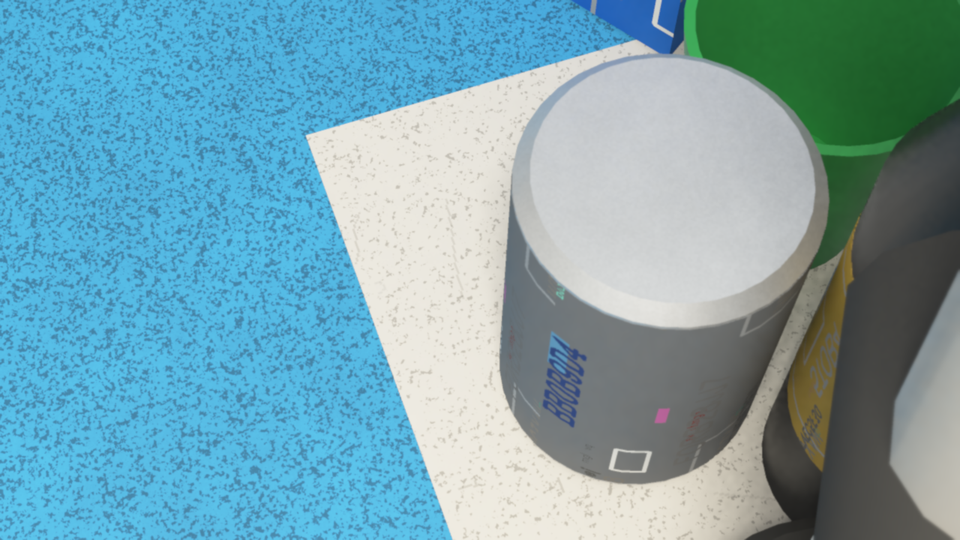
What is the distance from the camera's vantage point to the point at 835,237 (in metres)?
0.463

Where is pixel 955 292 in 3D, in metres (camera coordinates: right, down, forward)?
(0.067, 0.003, 0.227)

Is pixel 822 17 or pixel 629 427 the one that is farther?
pixel 822 17

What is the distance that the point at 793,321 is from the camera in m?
0.480

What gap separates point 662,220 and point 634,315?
2.4cm

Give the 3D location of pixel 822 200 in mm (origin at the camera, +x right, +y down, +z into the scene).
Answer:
(79, -16, 374)

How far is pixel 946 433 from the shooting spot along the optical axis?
233 millimetres

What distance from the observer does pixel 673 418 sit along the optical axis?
0.409 m

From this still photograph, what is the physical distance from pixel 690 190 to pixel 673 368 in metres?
0.042

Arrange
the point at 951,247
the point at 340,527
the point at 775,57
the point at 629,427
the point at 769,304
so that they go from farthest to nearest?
the point at 775,57
the point at 340,527
the point at 629,427
the point at 769,304
the point at 951,247

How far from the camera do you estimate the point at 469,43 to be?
52.5 centimetres

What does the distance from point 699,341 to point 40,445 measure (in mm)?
199

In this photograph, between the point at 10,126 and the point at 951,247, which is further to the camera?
the point at 10,126

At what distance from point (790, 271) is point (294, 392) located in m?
0.164

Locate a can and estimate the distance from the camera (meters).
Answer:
(652,262), 0.363 meters

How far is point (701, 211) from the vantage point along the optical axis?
37.0 centimetres

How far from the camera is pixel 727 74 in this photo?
387 millimetres

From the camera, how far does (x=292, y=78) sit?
1.697 ft
